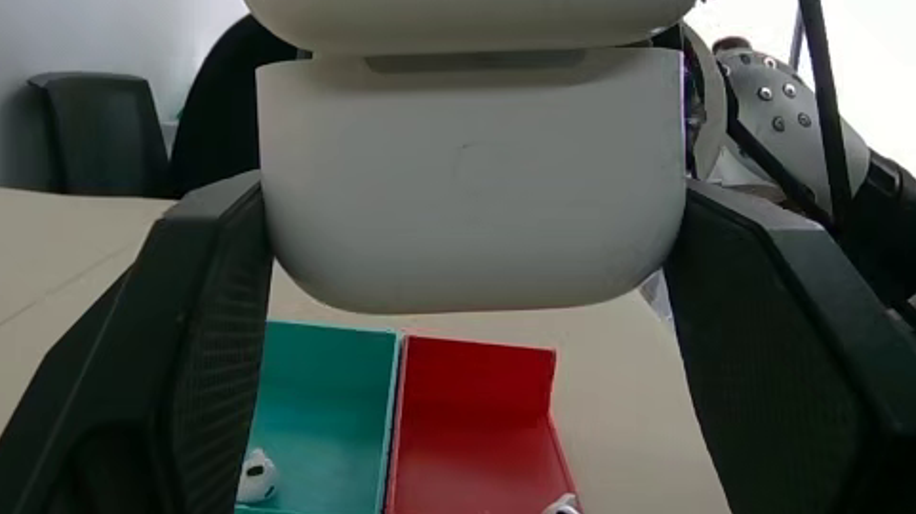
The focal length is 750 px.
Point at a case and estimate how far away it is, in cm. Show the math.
Pixel: (471, 80)
Opposite edges: (264, 189), (685, 175)
Apparent span = sqrt((685 - 264)^2 + (189 - 175)^2) = 421 px
Actual span ≈ 4.9 cm
Depth = focal length * actual span / apparent span = 750 * 4.9 / 421 = 8.7 cm
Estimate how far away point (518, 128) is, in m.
0.086
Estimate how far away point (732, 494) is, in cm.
7.6
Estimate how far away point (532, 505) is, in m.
0.328
